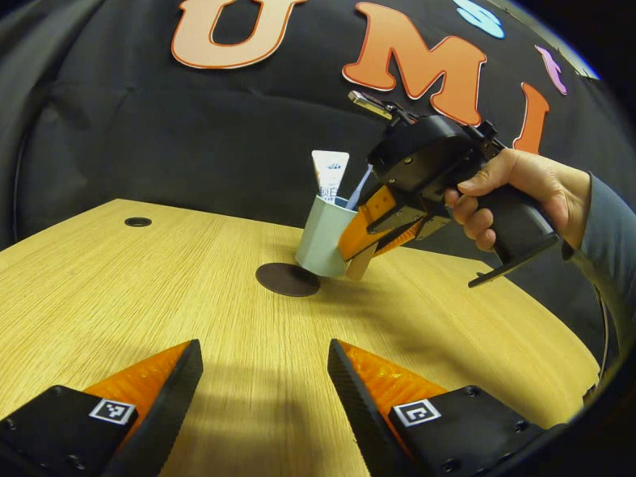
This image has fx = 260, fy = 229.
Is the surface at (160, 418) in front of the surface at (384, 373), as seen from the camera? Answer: Yes
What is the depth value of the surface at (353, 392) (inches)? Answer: 3.9 inches
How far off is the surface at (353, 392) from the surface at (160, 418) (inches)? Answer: 3.3 inches
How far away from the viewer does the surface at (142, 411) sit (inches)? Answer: 2.2 inches
